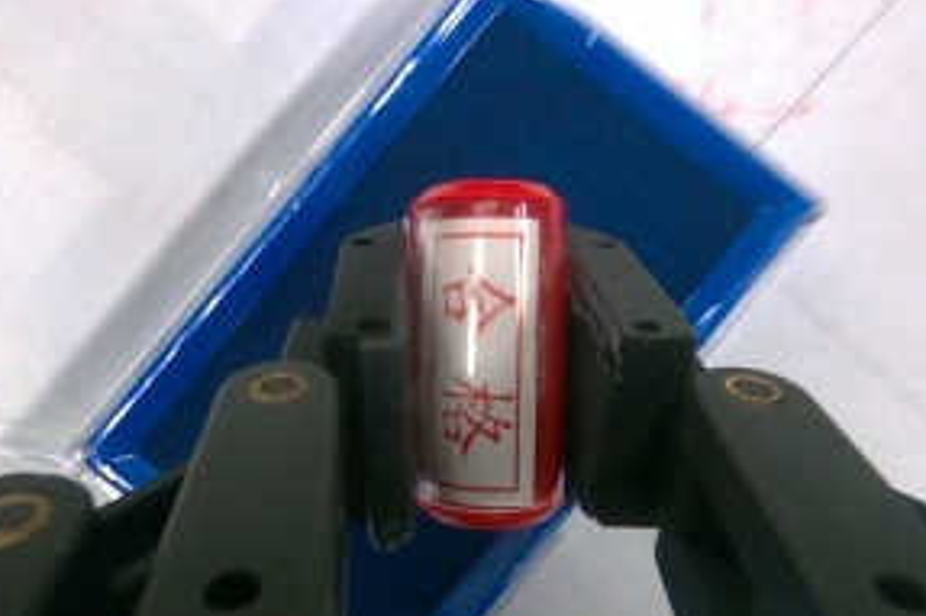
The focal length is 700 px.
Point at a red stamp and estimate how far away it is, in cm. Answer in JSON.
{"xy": [485, 378], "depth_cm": 9.6}
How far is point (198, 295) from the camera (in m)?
0.14
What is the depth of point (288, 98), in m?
0.16
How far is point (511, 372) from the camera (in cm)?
9.6
